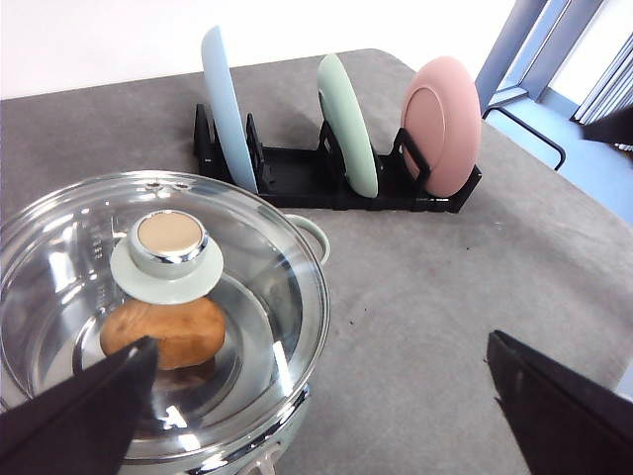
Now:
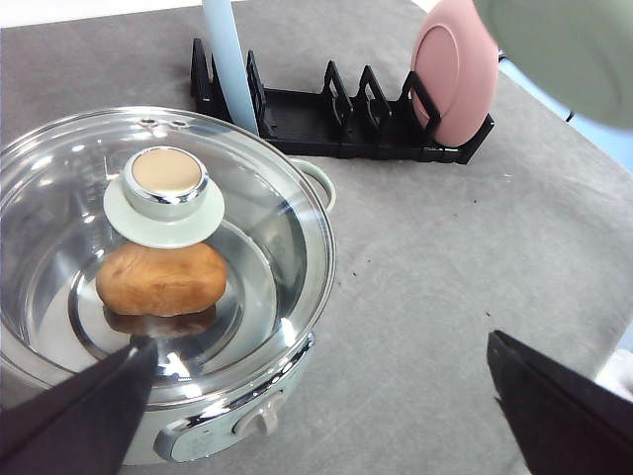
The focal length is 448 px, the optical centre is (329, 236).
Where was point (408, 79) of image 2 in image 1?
[399, 135]
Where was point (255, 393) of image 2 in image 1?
[252, 445]
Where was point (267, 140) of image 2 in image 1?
[265, 195]
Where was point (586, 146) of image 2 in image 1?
[574, 193]
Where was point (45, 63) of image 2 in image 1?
[56, 129]
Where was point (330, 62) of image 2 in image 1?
[325, 121]
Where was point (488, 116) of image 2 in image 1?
[475, 168]
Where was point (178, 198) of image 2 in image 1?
[180, 258]
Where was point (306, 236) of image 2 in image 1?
[301, 287]
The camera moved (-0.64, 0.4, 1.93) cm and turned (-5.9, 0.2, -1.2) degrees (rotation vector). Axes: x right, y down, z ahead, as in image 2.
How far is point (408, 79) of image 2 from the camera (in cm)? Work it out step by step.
In image 1: (399, 135)
Lens distortion: small
Without the rotation = (399, 135) rotated by (5.9, -0.2, 1.2) degrees = (402, 87)
Parallax in y = 87 − 79 = 8 px, too small to triangulate
Estimated depth ≈ 68.1 cm
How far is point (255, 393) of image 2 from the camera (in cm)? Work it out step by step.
In image 1: (252, 445)
Lens distortion: small
Without the rotation = (252, 445) rotated by (5.9, -0.2, 1.2) degrees = (250, 390)
Parallax in x = 250 − 255 = -5 px, too small to triangulate
Estimated depth ≈ 28.2 cm
